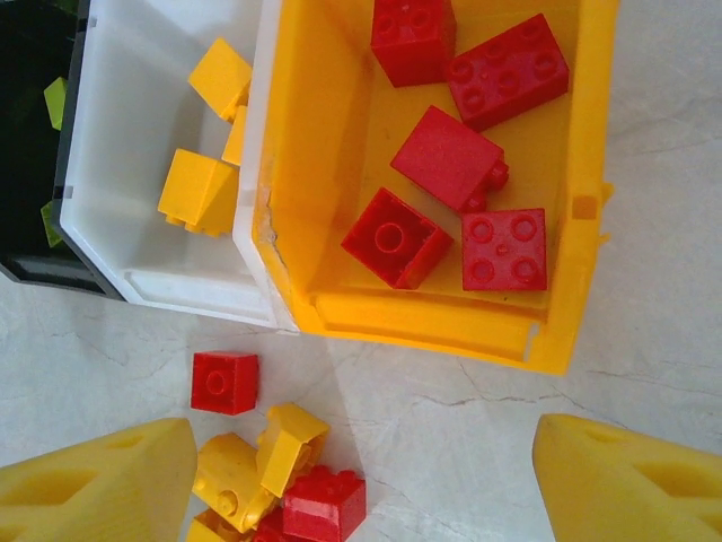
**Question:** To centre the single red brick at [225, 382], which direction would be counterproductive to pan, left or right?
**Answer:** Right

**Question:** Suppose the image is mirrored so that its top and bottom trade places. Is the white bin at [169, 288] then on the left or right side?
**Answer:** Left

